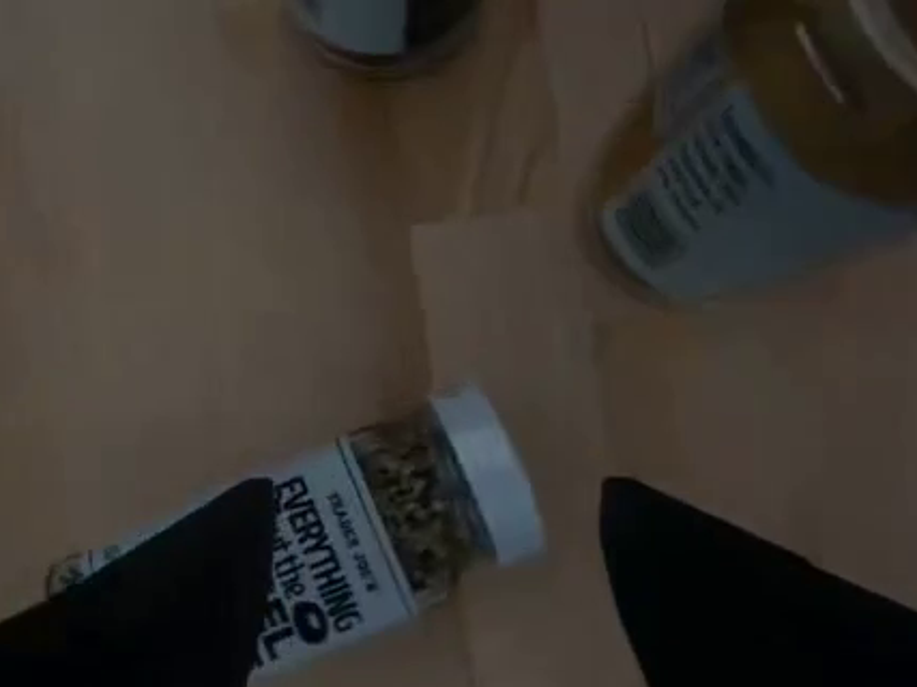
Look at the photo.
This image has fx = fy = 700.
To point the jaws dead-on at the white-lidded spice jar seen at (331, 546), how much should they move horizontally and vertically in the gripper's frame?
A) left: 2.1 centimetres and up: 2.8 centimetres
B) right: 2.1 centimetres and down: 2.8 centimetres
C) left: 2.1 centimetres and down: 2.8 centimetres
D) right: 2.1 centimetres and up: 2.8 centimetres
C)
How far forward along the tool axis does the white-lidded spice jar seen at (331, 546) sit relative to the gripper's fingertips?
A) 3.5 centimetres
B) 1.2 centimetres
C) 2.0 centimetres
A)
